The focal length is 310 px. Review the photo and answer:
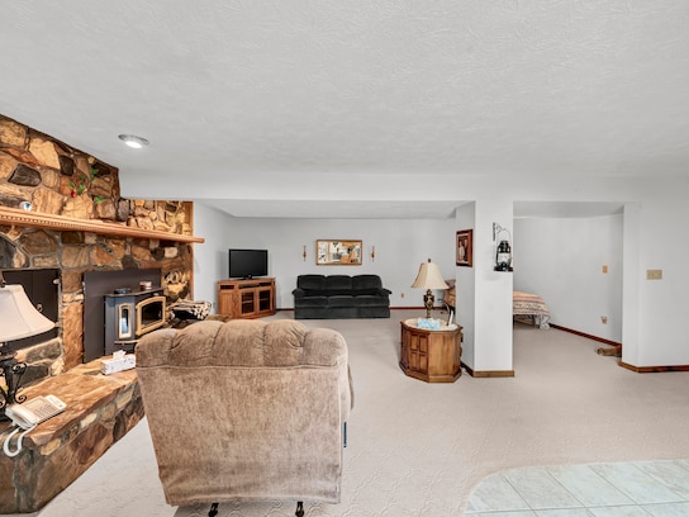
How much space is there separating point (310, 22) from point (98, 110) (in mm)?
1554

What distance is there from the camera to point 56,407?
1.79m

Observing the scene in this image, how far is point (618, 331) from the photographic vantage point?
192 inches

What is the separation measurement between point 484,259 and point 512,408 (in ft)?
4.97

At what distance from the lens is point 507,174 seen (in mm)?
3474

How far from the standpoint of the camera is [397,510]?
173 cm

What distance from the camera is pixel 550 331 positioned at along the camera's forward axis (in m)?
5.72

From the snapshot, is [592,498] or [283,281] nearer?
[592,498]

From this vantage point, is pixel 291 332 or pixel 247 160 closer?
pixel 291 332

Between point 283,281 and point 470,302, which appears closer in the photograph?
point 470,302

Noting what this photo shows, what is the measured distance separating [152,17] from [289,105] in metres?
0.82

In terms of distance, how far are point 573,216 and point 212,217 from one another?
5.70 meters

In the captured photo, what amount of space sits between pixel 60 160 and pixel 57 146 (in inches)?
4.1

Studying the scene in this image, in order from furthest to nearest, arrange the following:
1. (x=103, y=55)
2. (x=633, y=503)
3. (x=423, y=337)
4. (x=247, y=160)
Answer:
(x=423, y=337) > (x=247, y=160) > (x=633, y=503) > (x=103, y=55)

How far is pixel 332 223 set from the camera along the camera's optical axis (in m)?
7.68

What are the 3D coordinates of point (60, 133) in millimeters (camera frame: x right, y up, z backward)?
(-2087, 913, -2192)

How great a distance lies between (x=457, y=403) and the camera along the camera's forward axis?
2.98 metres

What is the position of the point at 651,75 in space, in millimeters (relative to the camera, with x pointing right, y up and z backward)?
(1487, 889, -1594)

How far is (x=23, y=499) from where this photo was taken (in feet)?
5.20

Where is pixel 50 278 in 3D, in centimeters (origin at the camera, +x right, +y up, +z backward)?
(-224, -15, -227)

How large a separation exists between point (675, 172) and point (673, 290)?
1376 mm

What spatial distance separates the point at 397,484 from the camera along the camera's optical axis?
1.92m

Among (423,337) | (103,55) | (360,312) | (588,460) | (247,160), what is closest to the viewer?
(103,55)
